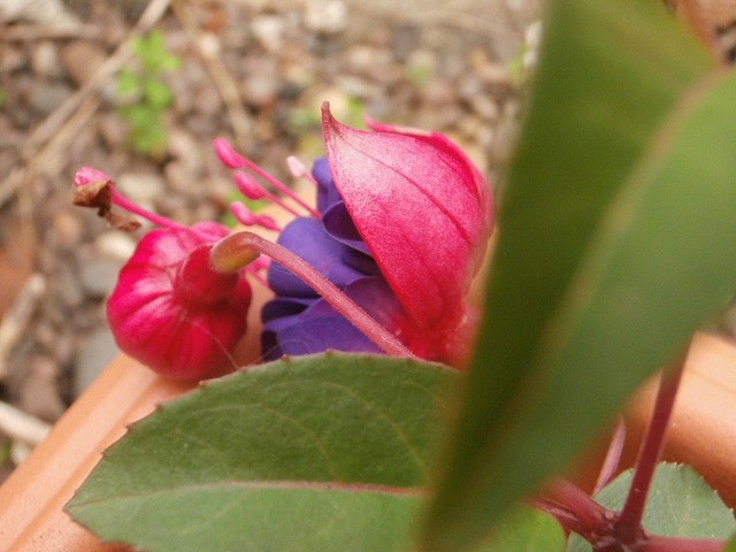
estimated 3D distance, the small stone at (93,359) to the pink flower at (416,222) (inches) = 6.9
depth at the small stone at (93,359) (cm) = 29.3
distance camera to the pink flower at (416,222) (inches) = 5.6
